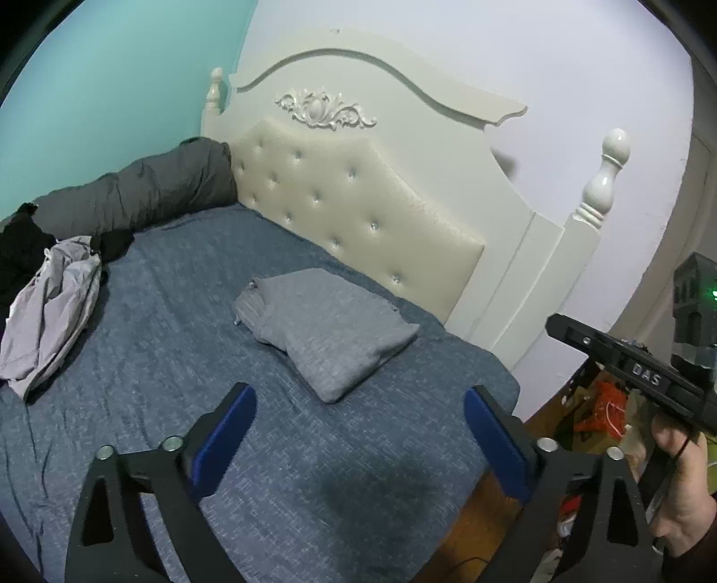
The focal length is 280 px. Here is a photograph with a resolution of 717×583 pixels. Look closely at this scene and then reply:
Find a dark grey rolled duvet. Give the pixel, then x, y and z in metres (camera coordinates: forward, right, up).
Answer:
(135, 189), at (0.610, -0.717, 0.373)

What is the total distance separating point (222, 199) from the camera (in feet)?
2.789

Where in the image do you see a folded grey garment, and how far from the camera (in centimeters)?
(330, 328), 47.1 centimeters

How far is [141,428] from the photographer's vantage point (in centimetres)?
30.2

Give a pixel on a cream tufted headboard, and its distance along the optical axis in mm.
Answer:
[359, 211], 648 mm

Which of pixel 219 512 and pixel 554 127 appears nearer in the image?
pixel 219 512

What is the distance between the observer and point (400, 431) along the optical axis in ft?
1.302

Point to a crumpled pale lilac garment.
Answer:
(49, 310)

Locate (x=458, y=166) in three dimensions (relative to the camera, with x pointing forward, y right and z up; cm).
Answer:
(47.8, 20.1, 27.9)

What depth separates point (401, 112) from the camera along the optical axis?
489 millimetres

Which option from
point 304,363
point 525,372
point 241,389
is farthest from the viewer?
point 525,372

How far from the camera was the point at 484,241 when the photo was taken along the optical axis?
513 mm

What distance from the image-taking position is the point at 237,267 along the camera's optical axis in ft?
2.145

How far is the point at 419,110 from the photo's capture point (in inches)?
18.37

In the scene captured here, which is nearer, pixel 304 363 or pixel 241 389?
pixel 241 389

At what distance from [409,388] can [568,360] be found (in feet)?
1.511

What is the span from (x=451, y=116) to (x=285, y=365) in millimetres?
572

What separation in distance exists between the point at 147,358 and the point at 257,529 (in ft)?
1.176

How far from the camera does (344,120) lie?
0.570 m

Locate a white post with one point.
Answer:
(603, 180)

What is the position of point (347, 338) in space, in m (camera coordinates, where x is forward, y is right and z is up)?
(0.451, -0.018, -0.054)

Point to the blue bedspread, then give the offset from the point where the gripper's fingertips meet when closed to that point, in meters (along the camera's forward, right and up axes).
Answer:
(179, 359), offset (0.290, -0.324, -0.064)

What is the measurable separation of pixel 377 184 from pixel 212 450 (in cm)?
61.6
